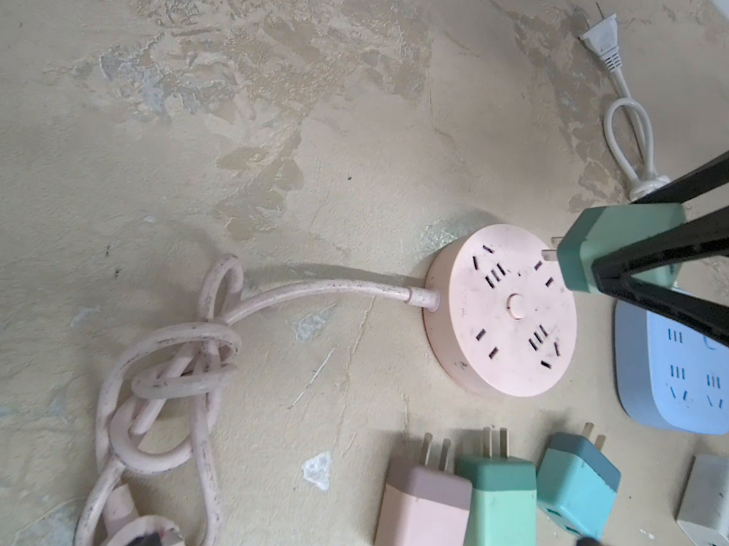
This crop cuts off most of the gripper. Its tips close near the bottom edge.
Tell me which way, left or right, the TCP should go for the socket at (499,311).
right
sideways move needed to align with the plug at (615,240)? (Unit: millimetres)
115 right
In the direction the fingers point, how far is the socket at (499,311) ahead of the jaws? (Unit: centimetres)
15.9
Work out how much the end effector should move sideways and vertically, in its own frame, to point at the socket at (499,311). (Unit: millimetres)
82 right; 50 down
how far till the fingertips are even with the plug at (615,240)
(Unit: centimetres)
11.7
